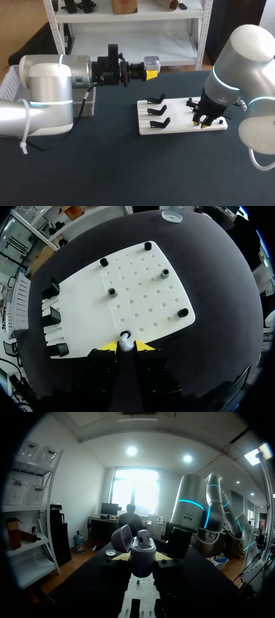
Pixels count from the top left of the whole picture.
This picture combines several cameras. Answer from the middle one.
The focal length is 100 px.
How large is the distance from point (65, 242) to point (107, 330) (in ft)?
6.301

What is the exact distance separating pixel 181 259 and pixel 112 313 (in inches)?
5.97

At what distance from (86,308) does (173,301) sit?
0.435 ft

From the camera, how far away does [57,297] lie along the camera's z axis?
5.91 inches

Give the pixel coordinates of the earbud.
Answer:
(125, 342)

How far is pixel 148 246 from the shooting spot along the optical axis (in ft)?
0.463

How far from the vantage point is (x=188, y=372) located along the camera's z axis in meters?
0.112

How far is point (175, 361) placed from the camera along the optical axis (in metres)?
0.118

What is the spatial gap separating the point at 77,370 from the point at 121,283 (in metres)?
0.179

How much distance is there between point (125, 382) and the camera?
0.118 metres

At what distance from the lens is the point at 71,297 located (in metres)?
0.145

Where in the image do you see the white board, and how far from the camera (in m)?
[145,287], 0.135 m

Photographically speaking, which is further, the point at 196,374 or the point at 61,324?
the point at 61,324

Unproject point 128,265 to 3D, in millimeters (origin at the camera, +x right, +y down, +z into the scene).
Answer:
(-15, -71, 145)

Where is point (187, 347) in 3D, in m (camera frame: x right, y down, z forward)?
(0.075, 0.057, 0.120)

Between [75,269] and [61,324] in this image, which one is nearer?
[61,324]

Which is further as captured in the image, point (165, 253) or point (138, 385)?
point (165, 253)

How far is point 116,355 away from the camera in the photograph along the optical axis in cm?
8.0

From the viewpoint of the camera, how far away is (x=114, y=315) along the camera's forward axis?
0.133m
